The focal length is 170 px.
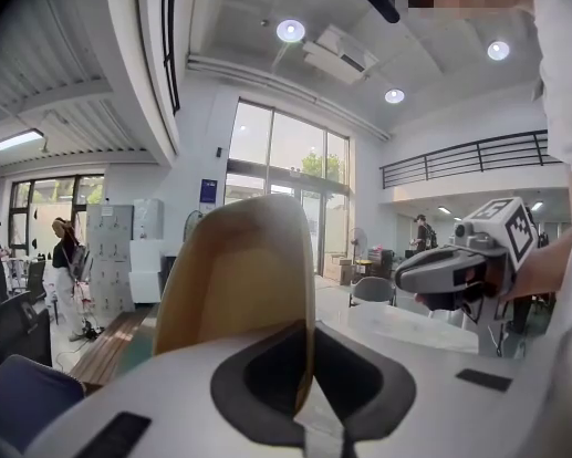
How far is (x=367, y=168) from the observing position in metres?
4.913

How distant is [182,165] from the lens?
293.8 cm

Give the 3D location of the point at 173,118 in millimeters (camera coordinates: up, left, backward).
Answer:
(1663, 1722, -2078)

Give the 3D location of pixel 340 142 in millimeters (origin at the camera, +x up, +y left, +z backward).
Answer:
(2834, -1682, -4910)

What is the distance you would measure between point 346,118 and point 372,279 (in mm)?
4899

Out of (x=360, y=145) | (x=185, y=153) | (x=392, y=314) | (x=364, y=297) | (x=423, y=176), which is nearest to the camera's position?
(x=392, y=314)

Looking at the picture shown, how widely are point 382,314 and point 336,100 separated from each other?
18.284 ft

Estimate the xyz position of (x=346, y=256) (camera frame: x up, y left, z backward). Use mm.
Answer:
(-819, -1844, -4800)

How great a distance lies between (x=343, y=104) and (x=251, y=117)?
9.044 ft

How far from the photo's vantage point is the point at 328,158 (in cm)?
470.4

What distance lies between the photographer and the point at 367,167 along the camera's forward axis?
4912 millimetres

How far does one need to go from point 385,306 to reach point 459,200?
4870 millimetres

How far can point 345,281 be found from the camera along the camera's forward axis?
3780mm

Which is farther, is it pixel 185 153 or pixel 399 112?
pixel 399 112

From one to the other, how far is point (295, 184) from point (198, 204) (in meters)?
2.352

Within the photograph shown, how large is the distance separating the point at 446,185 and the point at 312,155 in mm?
3713

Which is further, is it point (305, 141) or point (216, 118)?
point (305, 141)

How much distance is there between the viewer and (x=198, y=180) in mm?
3078

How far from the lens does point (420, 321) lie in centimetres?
59.5

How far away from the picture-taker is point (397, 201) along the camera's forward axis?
4598 mm

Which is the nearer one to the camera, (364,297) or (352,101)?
(364,297)

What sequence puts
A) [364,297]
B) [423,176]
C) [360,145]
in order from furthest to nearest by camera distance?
[360,145] > [423,176] > [364,297]

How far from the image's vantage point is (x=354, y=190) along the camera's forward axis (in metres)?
4.675
